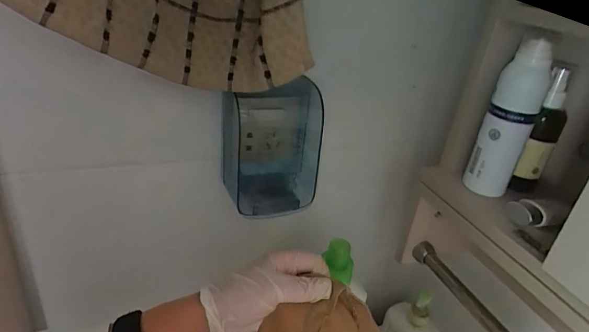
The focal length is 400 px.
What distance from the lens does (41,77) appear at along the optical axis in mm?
354

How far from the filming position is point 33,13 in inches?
11.11

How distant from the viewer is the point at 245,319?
13.07 inches

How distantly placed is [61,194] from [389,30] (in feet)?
1.394

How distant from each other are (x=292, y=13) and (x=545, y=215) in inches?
12.43

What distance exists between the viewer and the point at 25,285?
46.5cm

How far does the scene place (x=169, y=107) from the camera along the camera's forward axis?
40.2cm

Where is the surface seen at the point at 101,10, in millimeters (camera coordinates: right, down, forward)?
(-146, -118, 301)

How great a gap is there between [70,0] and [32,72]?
0.329 feet

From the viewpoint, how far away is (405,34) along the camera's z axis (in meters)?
0.499

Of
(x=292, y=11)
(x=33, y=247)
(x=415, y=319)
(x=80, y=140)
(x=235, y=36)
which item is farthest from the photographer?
(x=415, y=319)

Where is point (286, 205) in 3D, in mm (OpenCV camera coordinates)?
(-9, 47, 478)

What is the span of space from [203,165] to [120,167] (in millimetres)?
92

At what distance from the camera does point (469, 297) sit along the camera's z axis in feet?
1.577

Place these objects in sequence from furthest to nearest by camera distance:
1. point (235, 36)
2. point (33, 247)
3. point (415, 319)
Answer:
point (415, 319), point (33, 247), point (235, 36)

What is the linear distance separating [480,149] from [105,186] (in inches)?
16.82

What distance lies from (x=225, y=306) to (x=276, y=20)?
0.807 feet

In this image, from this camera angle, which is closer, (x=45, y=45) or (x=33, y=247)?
(x=45, y=45)

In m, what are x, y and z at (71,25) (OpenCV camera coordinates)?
(-0.167, -0.105, 0.299)

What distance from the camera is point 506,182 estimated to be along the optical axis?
45.6 cm

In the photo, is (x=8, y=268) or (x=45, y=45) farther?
(x=8, y=268)

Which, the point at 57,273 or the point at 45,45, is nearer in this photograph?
the point at 45,45

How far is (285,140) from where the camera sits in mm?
487
